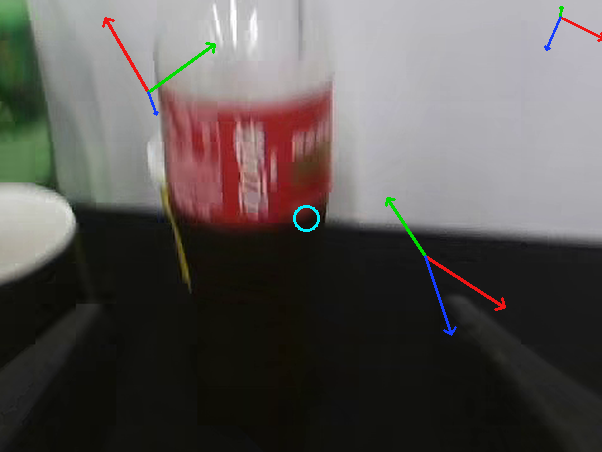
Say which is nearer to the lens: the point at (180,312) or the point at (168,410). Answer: point at (168,410)
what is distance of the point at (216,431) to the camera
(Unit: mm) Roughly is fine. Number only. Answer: 331
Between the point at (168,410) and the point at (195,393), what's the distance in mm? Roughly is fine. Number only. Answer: 18
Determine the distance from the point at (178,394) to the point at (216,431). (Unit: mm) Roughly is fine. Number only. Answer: 37
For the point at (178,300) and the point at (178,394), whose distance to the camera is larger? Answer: point at (178,300)
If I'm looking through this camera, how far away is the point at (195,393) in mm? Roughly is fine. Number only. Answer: 355
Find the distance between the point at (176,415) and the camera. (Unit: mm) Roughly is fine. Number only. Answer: 341
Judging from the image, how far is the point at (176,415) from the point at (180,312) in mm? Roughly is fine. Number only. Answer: 90
